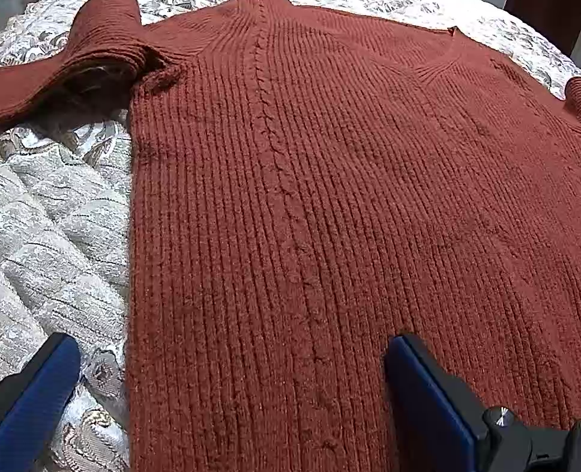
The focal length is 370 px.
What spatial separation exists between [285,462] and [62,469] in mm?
67

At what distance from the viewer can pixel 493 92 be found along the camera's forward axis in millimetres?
249

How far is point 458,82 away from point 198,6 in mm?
238

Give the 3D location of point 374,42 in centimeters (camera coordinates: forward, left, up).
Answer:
(26.6, -7.4, 15.4)

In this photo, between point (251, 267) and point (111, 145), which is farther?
point (111, 145)

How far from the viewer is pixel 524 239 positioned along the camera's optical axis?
0.507ft

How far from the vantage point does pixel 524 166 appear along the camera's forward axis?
7.63 inches

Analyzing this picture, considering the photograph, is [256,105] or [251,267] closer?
[251,267]

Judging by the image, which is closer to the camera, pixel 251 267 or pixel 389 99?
pixel 251 267

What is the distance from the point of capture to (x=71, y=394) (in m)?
0.093

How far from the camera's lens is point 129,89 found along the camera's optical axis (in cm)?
18.0

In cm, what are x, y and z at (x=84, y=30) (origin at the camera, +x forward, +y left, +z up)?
(16.6, 11.4, 12.0)

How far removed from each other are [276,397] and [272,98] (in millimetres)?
149

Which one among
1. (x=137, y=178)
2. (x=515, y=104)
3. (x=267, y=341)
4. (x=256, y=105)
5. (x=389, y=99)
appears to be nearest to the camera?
(x=267, y=341)

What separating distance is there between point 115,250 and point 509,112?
0.897 feet

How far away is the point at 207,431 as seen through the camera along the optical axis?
91 mm

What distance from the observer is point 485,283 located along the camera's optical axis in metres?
0.135

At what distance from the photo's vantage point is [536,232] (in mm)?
159

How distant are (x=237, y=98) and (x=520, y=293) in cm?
16.6

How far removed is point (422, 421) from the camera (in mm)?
88

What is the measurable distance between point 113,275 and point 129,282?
1.2cm

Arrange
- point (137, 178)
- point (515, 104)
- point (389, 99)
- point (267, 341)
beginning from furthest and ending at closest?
1. point (515, 104)
2. point (389, 99)
3. point (137, 178)
4. point (267, 341)

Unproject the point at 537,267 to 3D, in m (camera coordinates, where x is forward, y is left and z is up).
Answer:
(0.145, -0.117, -0.015)
